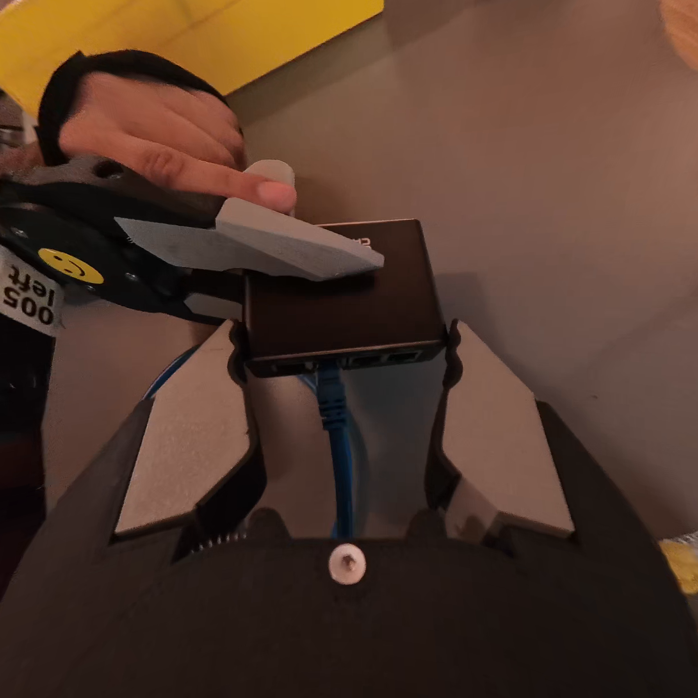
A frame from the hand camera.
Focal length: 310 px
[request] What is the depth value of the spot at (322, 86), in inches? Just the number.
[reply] 9.8
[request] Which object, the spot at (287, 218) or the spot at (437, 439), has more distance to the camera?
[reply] spot at (287, 218)
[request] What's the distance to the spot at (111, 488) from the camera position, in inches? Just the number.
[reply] 2.5
